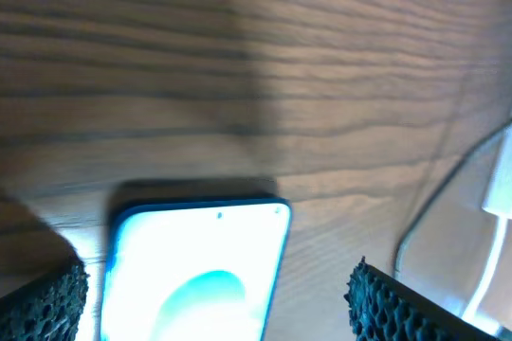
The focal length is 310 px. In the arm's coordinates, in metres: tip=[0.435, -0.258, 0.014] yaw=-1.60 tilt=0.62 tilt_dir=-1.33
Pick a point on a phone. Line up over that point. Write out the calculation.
Phone: at (195, 252)
Spot straight below the gripper: (189, 255)
Offset right in the picture ~ 0.003 m
Offset up in the picture ~ 0.000 m
Picture right, in the arm's axes = (cos(yaw), sin(yaw)) = (cos(-1.60), sin(-1.60)) = (-0.029, -1.000)
Picture up, in the arm's axes = (-sin(yaw), cos(yaw)) = (1.000, -0.029)
Move = offset right * picture right + offset up * picture up = 0.003 * (-0.029, -1.000) + 0.000 * (1.000, -0.029) = (0.000, -0.003) m
New position = tip + move = (0.435, -0.258) + (0.000, -0.003) = (0.435, -0.261) m
Length of the move = sqrt(0.000**2 + (-0.003)**2) = 0.003 m
Lined up before the move (within 0.02 m)? 0.003 < 0.02, so yes
